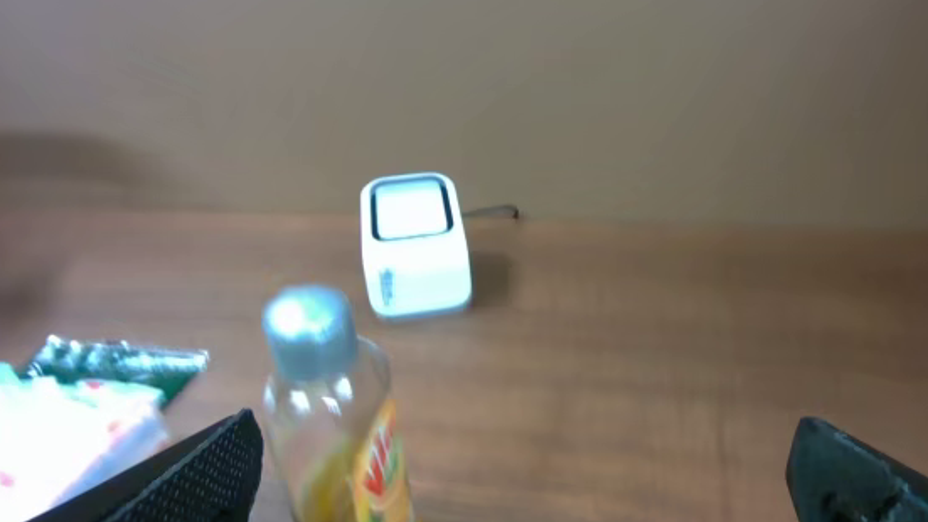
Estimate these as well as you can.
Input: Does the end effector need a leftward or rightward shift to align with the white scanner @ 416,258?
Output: left
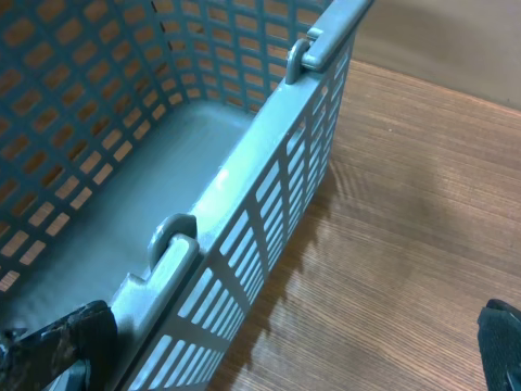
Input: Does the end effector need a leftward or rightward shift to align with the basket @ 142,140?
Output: left
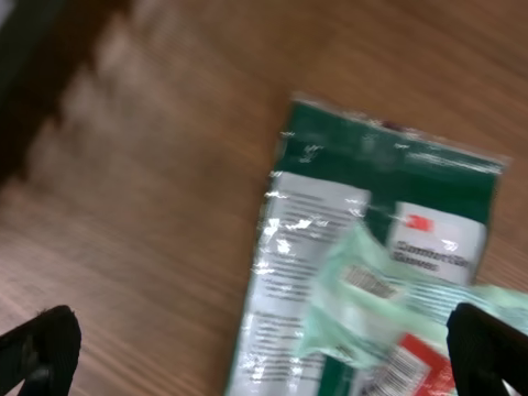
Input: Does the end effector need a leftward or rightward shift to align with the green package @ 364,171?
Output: right
